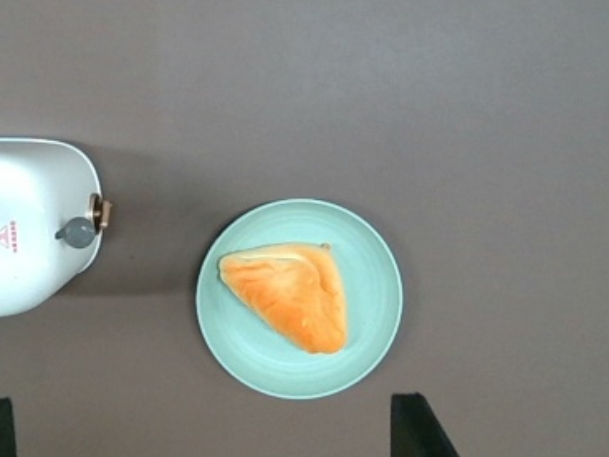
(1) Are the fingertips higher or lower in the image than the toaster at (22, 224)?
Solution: Lower
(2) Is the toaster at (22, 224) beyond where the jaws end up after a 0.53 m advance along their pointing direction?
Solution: No
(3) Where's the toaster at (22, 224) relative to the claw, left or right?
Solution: Left
